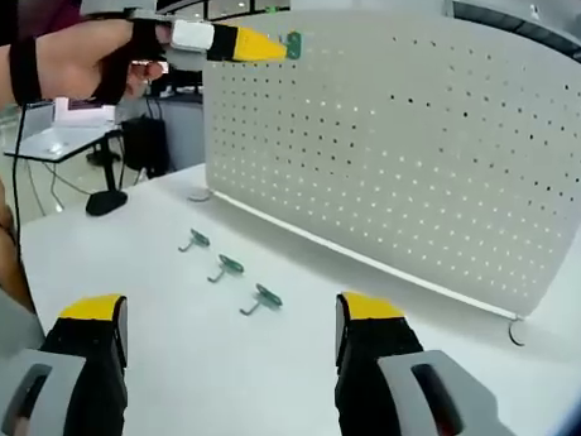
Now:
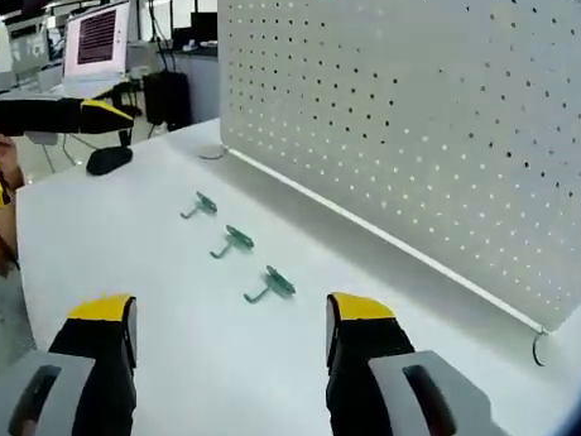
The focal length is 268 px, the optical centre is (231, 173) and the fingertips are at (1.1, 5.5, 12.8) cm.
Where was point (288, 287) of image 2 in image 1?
[276, 300]
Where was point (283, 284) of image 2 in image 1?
[272, 298]
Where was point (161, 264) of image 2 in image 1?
[164, 290]
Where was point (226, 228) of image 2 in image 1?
[219, 257]
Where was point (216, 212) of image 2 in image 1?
[209, 246]
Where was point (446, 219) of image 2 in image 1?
[420, 240]
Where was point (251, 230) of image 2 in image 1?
[241, 258]
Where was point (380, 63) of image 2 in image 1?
[346, 114]
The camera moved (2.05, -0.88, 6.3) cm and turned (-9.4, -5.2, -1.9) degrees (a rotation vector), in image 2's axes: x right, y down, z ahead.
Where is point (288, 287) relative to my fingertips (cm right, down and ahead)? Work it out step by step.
Match in image 1: (276, 300)
Lens distortion: too large to triangulate
Estimated depth ≈ 25.3 cm
Right of the camera ≈ 5.9 cm
Down from the camera ≈ 11.7 cm
Offset = (right, down, depth) - fingertips = (5.9, 11.7, 25.3) - (1.1, 5.5, 12.8) = (4.8, 6.2, 12.5) cm
Between the fingers? no
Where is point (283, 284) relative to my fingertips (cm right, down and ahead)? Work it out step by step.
Match in image 1: (272, 298)
Lens distortion: too large to triangulate
Estimated depth ≈ 25.8 cm
Right of the camera ≈ 5.4 cm
Down from the camera ≈ 11.5 cm
Offset = (right, down, depth) - fingertips = (5.4, 11.5, 25.8) - (1.1, 5.5, 12.8) = (4.3, 6.0, 13.0) cm
Between the fingers? no
